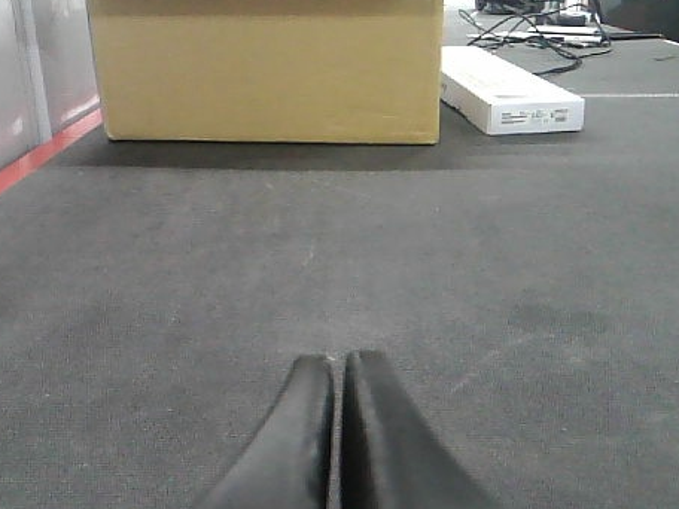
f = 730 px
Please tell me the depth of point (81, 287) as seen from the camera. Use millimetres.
Close to 580 millimetres.
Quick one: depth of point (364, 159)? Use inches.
Its depth is about 35.8 inches.
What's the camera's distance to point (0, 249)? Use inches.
25.7 inches.
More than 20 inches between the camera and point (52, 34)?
yes
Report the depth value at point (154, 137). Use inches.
That's 38.9 inches.
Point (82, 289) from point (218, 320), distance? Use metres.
~0.125 metres
